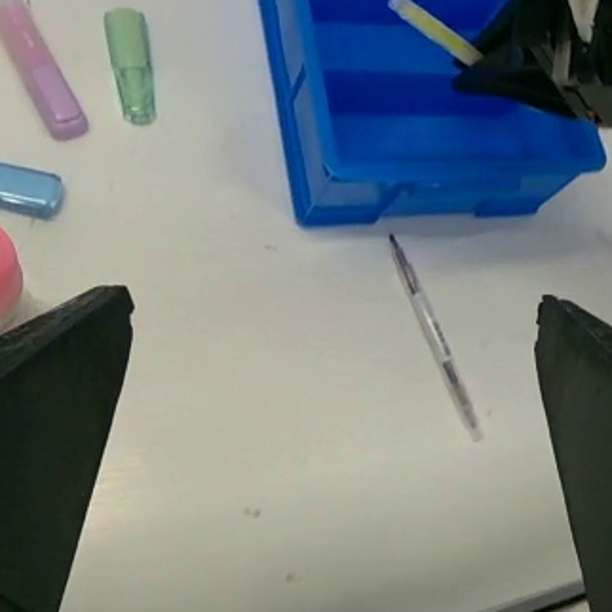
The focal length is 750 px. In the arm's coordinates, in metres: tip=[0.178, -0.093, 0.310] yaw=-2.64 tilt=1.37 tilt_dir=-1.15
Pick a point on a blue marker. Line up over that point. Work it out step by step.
Blue marker: pixel (27, 191)
Going straight down, the gripper lands at: (161, 492)
Gap right in the picture ≈ -0.097 m
Gap up in the picture ≈ 0.160 m
Picture right, in the arm's axes = (cos(yaw), sin(yaw)) = (cos(-2.64), sin(-2.64)) = (-0.877, -0.481)
Picture up, in the arm's axes = (-sin(yaw), cos(yaw)) = (0.481, -0.877)
Move = gap right × picture right + gap up × picture up = -0.097 × (-0.877, -0.481) + 0.160 × (0.481, -0.877) = (0.162, -0.094) m
Target = tip + move = (0.178, -0.093) + (0.162, -0.094) = (0.340, -0.187) m
Distance to move = √(0.162² + (-0.094)²) = 0.187 m
Lined up to begin with (within 0.02 m)? 0.187 ≥ 0.02, so no
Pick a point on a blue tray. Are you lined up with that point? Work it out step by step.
Blue tray: pixel (352, 94)
Going straight down, the gripper lands at: (161, 492)
Gap right in the picture ≈ 0.092 m
Gap up in the picture ≈ 0.257 m
Picture right, in the arm's axes = (cos(yaw), sin(yaw)) = (cos(-2.64), sin(-2.64)) = (-0.877, -0.481)
Picture up, in the arm's axes = (-sin(yaw), cos(yaw)) = (0.481, -0.877)
Move = gap right × picture right + gap up × picture up = 0.092 × (-0.877, -0.481) + 0.257 × (0.481, -0.877) = (0.043, -0.270) m
Target = tip + move = (0.178, -0.093) + (0.043, -0.270) = (0.221, -0.363) m
Distance to move = √(0.043² + (-0.270)²) = 0.273 m
Lined up (within 0.02 m)? 0.273 ≥ 0.02, so no
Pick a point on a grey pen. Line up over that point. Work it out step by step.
Grey pen: pixel (407, 274)
Going straight down, the gripper lands at: (161, 492)
Gap right in the picture ≈ 0.144 m
Gap up in the picture ≈ 0.147 m
Picture right, in the arm's axes = (cos(yaw), sin(yaw)) = (cos(-2.64), sin(-2.64)) = (-0.877, -0.481)
Picture up, in the arm's axes = (-sin(yaw), cos(yaw)) = (0.481, -0.877)
Move = gap right × picture right + gap up × picture up = 0.144 × (-0.877, -0.481) + 0.147 × (0.481, -0.877) = (-0.056, -0.198) m
Target = tip + move = (0.178, -0.093) + (-0.056, -0.198) = (0.122, -0.291) m
Distance to move = √((-0.056)² + (-0.198)²) = 0.206 m
Lined up to begin with (within 0.02 m)? 0.206 ≥ 0.02, so no
